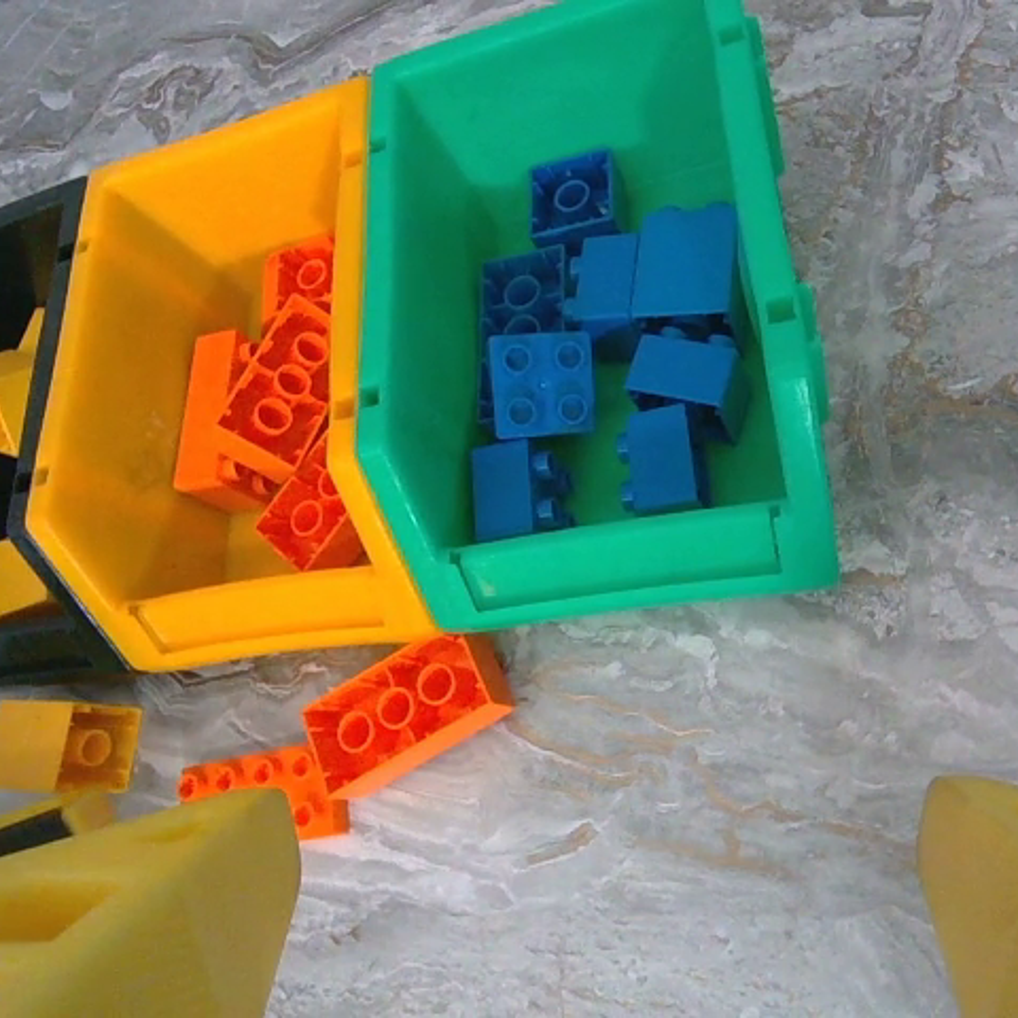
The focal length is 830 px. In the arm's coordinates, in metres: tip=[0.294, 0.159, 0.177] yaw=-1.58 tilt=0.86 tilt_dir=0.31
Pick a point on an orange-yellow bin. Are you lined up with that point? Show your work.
Orange-yellow bin: at (174, 573)
Going straight down, the gripper lands at: (804, 816)
Offset right in the image: about -0.212 m
Offset up in the image: about 0.087 m
Image right, in the arm's axes = (cos(yaw), sin(yaw)) = (cos(-1.58), sin(-1.58)) = (-0.009, -1.000)
Image up, in the arm's axes = (-sin(yaw), cos(yaw)) = (1.000, -0.009)
Move = offset right * image right + offset up * image up = -0.212 * (-0.009, -1.000) + 0.087 * (1.000, -0.009) = (0.089, 0.211) m
Goal = tip + move = (0.294, 0.159) + (0.089, 0.211) = (0.383, 0.370) m
Length of the move = sqrt(0.089^2 + 0.211^2) = 0.229 m
Lined up (within 0.02 m)? 0.229 >= 0.02, so no
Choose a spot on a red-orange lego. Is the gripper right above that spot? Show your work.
Red-orange lego: at (414, 705)
Going straight down, the gripper lands at: (804, 816)
Offset right in the image: about -0.115 m
Offset up in the image: about 0.036 m
Image right, in the arm's axes = (cos(yaw), sin(yaw)) = (cos(-1.58), sin(-1.58)) = (-0.009, -1.000)
Image up, in the arm's axes = (-sin(yaw), cos(yaw)) = (1.000, -0.009)
Move = offset right * image right + offset up * image up = -0.115 * (-0.009, -1.000) + 0.036 * (1.000, -0.009) = (0.037, 0.115) m
Goal = tip + move = (0.294, 0.159) + (0.037, 0.115) = (0.331, 0.274) m
Length of the move = sqrt(0.037^2 + 0.115^2) = 0.121 m
Lined up (within 0.02 m)? 0.121 >= 0.02, so no
